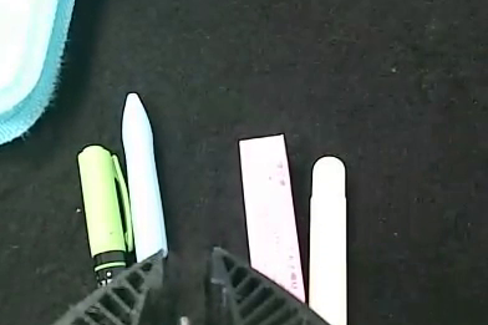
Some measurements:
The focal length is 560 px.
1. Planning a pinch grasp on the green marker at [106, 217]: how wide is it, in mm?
16
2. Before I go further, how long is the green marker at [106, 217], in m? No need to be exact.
0.05
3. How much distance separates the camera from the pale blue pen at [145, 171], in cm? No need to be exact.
20
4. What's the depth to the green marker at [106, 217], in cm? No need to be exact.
20
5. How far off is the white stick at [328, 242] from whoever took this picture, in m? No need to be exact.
0.19
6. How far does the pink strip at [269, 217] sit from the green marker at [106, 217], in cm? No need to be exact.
6
